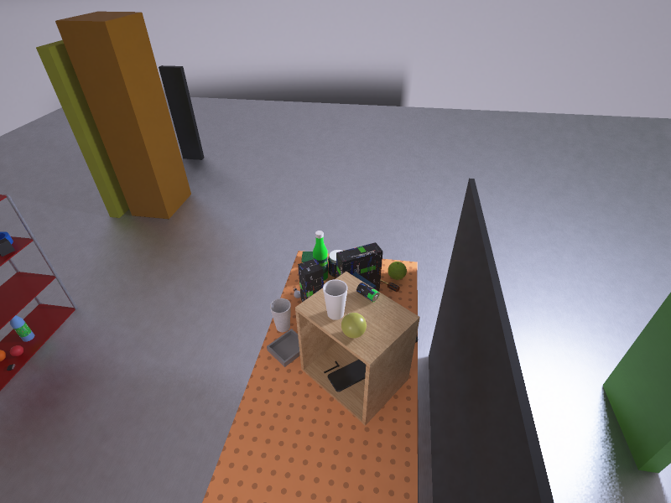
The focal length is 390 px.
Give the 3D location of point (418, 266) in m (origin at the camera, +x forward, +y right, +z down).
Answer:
(2.757, 0.590, 0.104)

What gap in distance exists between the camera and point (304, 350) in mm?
1248

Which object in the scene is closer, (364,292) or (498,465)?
(498,465)

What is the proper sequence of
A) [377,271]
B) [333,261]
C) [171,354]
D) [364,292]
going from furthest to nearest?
1. [171,354]
2. [333,261]
3. [377,271]
4. [364,292]

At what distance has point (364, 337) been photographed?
1037 mm

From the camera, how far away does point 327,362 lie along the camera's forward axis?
51.92 inches

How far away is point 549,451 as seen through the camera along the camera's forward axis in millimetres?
1751

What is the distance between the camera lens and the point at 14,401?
1.964 m

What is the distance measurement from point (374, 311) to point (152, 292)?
1.966 metres

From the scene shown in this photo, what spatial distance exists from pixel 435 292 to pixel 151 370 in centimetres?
174.5

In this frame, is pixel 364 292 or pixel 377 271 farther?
pixel 377 271

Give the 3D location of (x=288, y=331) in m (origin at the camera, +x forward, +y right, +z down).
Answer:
(1.412, -0.169, 0.290)

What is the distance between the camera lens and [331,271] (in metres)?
1.653

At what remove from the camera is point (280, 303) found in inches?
56.17

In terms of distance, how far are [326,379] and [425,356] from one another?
104.5 cm

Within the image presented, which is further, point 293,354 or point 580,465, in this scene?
point 580,465

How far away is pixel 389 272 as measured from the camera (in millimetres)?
1631

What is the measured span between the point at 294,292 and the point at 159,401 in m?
1.008

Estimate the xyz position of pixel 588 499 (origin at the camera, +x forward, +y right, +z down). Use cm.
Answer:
(160.0, 103.8, 101.7)

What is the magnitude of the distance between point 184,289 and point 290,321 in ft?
4.554

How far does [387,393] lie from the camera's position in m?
1.184

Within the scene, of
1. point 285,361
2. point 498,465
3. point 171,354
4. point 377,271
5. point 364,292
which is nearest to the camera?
point 498,465

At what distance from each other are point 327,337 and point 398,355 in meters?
0.299
